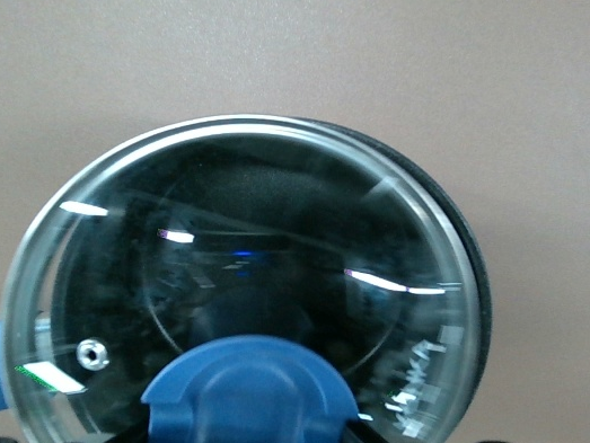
- spatial distance point x=159, y=319 to the blue knob at x=251, y=419: 6 cm
- spatial distance point x=199, y=12 to point x=386, y=5: 9 cm
- spatial distance point x=341, y=95 to point x=0, y=267: 21 cm
- spatial distance point x=481, y=274 to point x=209, y=106: 15 cm
- depth reading for point x=199, y=12: 22 cm
